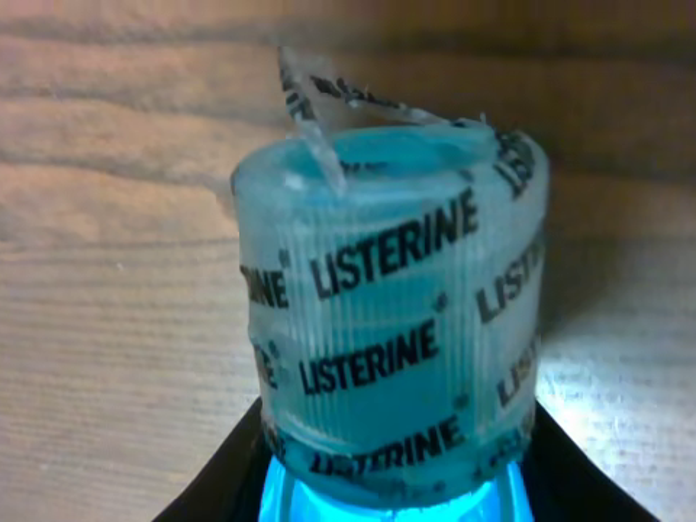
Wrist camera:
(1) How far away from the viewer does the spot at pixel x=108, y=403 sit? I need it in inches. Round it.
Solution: Estimated at 5in.
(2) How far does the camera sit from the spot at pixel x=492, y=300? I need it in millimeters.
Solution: Its depth is about 59mm.
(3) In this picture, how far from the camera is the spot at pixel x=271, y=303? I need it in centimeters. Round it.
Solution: That's 6cm.
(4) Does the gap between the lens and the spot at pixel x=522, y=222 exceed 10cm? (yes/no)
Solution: No.
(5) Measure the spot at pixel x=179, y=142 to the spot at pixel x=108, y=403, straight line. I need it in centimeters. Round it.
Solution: I get 8cm.
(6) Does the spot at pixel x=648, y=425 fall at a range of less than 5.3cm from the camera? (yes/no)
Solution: No.
